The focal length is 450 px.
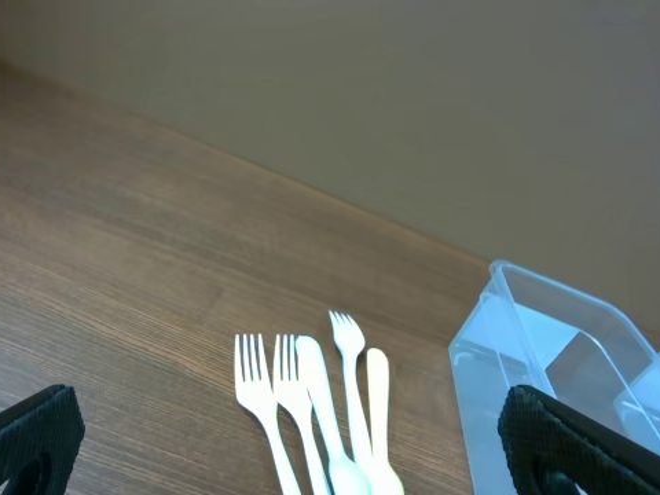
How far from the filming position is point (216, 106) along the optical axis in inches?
23.10

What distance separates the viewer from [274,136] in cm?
59.7

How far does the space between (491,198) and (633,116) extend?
0.566ft

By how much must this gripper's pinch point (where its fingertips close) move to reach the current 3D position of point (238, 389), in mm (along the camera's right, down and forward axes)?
(-54, 64, 207)

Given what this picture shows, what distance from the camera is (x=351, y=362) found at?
1.195 feet

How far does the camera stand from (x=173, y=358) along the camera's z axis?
0.303 m

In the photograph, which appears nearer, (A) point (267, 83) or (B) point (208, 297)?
(B) point (208, 297)

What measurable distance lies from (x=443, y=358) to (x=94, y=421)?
300 mm

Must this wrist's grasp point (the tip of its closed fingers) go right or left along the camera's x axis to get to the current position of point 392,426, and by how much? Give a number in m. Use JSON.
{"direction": "right", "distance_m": 0.054}

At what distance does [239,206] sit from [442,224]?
283 mm

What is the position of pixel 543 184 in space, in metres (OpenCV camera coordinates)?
(0.267, -0.079, 0.580)

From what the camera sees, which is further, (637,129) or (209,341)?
(637,129)

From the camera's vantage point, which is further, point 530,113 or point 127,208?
point 530,113

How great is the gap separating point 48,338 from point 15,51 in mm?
520

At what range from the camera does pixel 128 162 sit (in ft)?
1.612

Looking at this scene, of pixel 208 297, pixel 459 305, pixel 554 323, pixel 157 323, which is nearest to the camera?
pixel 157 323

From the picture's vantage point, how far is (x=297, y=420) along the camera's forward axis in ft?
0.980

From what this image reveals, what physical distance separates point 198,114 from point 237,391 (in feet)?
1.384

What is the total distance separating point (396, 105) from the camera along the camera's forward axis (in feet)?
1.827

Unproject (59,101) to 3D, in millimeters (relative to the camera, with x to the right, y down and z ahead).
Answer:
(-352, -191, 552)

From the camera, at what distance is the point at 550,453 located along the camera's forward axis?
0.081 m

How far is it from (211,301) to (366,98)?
0.333 m

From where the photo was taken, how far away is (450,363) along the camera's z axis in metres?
0.420

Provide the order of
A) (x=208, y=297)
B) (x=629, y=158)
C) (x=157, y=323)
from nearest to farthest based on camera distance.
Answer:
(x=157, y=323) < (x=208, y=297) < (x=629, y=158)

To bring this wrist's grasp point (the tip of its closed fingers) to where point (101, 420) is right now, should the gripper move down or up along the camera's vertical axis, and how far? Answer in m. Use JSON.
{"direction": "down", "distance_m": 0.066}

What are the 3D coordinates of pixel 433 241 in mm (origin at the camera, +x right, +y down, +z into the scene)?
(143, -9, 632)

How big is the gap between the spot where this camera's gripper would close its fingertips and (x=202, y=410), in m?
0.210
